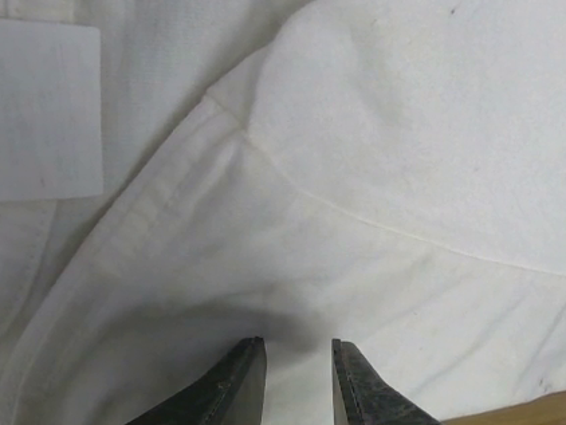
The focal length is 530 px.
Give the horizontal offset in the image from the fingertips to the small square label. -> 1.9 inches to the left
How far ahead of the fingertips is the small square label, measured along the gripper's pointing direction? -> 0.3 inches
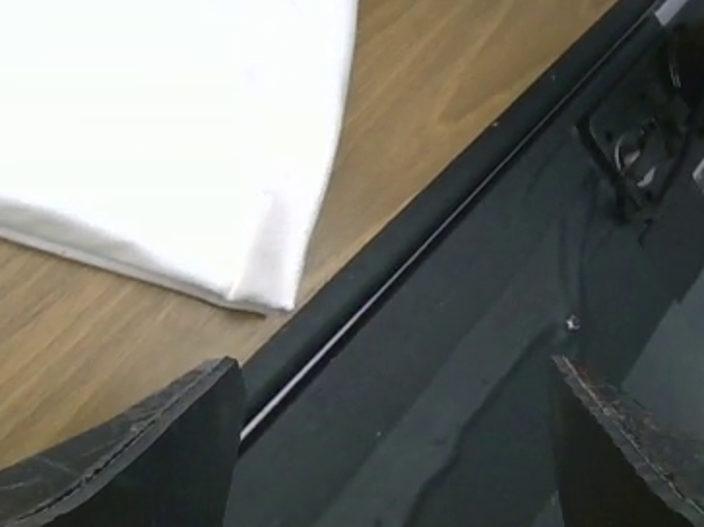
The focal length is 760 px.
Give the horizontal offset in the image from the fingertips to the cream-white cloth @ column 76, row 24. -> 4.2 inches to the left
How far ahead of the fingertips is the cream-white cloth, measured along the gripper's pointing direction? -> 5.6 inches
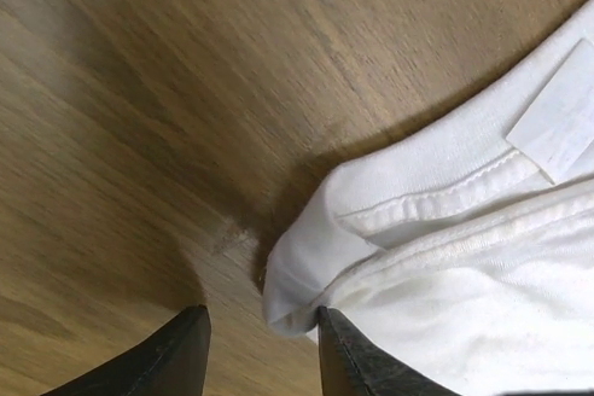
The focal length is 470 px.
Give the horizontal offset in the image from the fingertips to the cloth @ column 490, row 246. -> 2.8 inches to the right
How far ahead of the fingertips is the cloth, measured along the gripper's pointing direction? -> 0.6 inches
